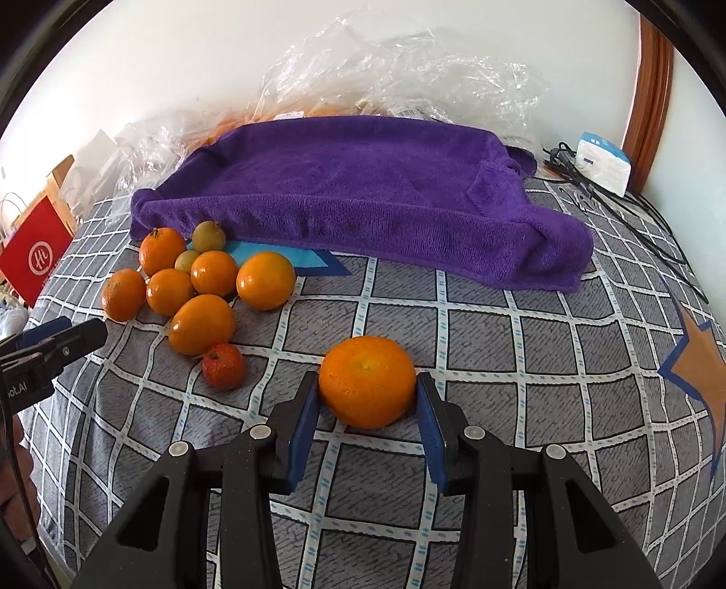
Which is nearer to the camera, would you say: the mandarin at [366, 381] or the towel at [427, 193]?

The mandarin is nearer.

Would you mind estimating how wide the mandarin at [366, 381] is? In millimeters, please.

The mandarin at [366, 381]: about 38 mm.

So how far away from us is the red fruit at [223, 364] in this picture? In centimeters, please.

Somewhere near 12 cm.

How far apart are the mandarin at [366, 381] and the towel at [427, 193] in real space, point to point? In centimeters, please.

My estimate is 18 cm.

